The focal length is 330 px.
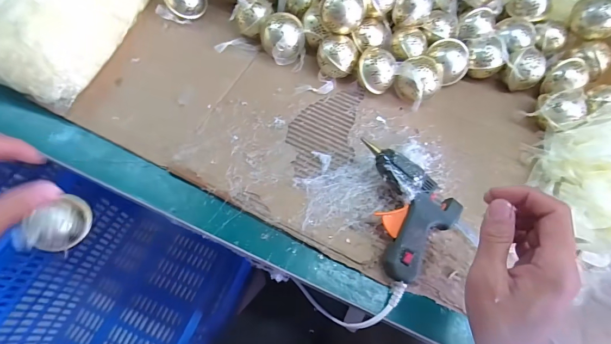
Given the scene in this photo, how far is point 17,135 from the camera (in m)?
0.441

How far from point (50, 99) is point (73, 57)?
5.9cm

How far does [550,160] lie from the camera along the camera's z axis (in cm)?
39.3

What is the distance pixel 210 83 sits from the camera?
0.455m

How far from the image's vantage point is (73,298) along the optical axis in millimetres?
944

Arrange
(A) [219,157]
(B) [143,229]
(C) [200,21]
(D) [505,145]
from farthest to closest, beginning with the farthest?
(B) [143,229], (C) [200,21], (D) [505,145], (A) [219,157]

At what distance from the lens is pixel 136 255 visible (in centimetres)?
104.0

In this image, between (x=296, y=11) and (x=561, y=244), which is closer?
(x=561, y=244)

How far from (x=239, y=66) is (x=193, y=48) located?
3.07 inches

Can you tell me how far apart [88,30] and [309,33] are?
0.946 feet

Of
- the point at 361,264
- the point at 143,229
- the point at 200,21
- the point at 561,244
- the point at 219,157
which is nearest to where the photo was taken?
the point at 561,244

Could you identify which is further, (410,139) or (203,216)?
(410,139)

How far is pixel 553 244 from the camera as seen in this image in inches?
9.05

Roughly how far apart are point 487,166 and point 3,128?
64.6 centimetres

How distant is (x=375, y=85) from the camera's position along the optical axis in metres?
0.432

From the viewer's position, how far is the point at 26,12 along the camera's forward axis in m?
0.391

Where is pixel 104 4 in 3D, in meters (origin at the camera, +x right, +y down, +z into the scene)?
(-0.267, -0.223, 0.433)

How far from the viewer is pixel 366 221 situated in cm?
37.3

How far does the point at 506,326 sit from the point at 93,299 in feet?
3.723

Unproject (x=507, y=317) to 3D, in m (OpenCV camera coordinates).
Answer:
(0.143, 0.103, 0.231)

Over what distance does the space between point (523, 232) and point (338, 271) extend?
0.586 ft

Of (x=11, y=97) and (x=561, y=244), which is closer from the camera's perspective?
(x=561, y=244)

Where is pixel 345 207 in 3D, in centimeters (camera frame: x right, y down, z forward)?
(4.7, 4.1, 37.7)
